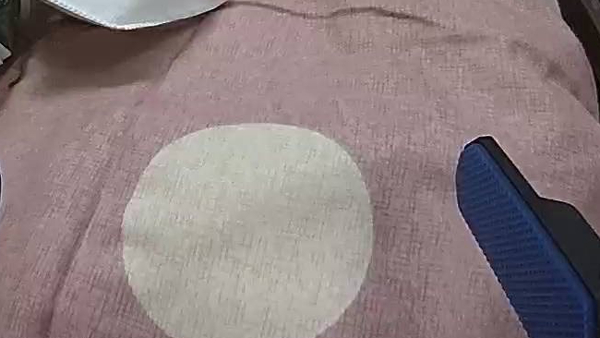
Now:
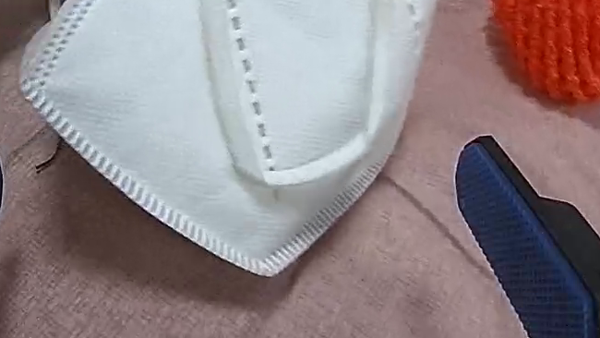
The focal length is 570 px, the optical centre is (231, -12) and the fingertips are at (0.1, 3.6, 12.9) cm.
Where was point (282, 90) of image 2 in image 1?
out of view
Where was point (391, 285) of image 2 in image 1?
[239, 45]
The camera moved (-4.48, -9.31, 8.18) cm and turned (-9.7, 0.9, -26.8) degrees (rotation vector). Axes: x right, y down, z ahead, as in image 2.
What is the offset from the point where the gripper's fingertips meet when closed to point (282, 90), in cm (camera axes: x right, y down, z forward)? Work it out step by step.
In image 1: out of view, so can't triangulate
Depth by eye ≈ 12.6 cm
Right of the camera = (x - centre x) * depth / focal length = (282 - 231) * 12.6 / 570 = 1.1 cm
Down from the camera = (y - centre y) * depth / focal length = (90 - (-12)) * 12.6 / 570 = 2.3 cm
Offset = (right, down, depth) - fingertips = (1.1, 2.3, 12.6) - (0.1, 3.6, 12.9) = (1.0, -1.3, -0.3) cm
Between the fingers? maybe
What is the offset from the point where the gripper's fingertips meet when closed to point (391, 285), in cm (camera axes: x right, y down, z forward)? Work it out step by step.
In image 1: (239, 45)
Lens distortion: too large to triangulate
Depth by eye ≈ 12.9 cm
Right of the camera ≈ 4.2 cm
Down from the camera ≈ 7.7 cm
Offset = (right, down, depth) - fingertips = (4.2, 7.7, 12.9) - (0.1, 3.6, 12.9) = (4.1, 4.1, 0.0) cm
Between the fingers? no
